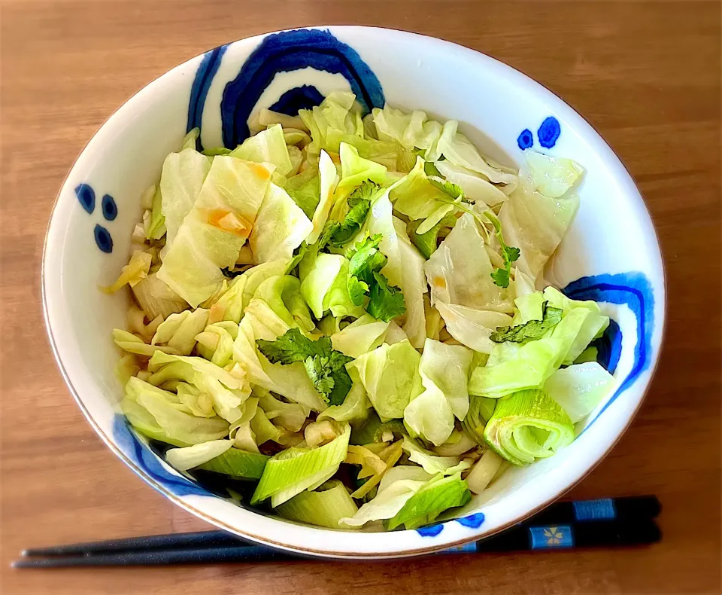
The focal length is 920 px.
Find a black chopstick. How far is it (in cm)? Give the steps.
Location: (261, 551)
Endpoints: (13, 565), (658, 533)
Size in pixels = √((658 − 13)² + (565 − 533)²) = 646 px
Physical size ≈ 22.1 cm
Depth = focal length × physical size ÷ size in pixels = 920 × 22.1 ÷ 646 = 31.5 cm
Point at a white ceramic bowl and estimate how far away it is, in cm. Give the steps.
Location: (376, 76)
Endpoints: (56, 212), (660, 279)
Size in pixels = √((660 − 56)² + (279 − 212)²) = 608 px
Physical size ≈ 20.2 cm
Depth = focal length × physical size ÷ size in pixels = 920 × 20.2 ÷ 608 = 30.6 cm
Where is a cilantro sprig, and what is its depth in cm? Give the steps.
Location: (313, 361)
Endpoints: (256, 339), (350, 386)
Size in pixels = √((350 − 256)² + (386 − 339)²) = 105 px
Physical size ≈ 3.3 cm
Depth = focal length × physical size ÷ size in pixels = 920 × 3.3 ÷ 105 = 28.9 cm
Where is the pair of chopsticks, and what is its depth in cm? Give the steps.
Location: (238, 550)
Endpoints: (13, 563), (653, 523)
Size in pixels = √((653 − 13)² + (563 − 523)²) = 641 px
Physical size ≈ 22.0 cm
Depth = focal length × physical size ÷ size in pixels = 920 × 22.0 ÷ 641 = 31.6 cm
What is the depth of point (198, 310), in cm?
30.0
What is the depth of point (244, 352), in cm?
28.8
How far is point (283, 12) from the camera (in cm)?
38.6
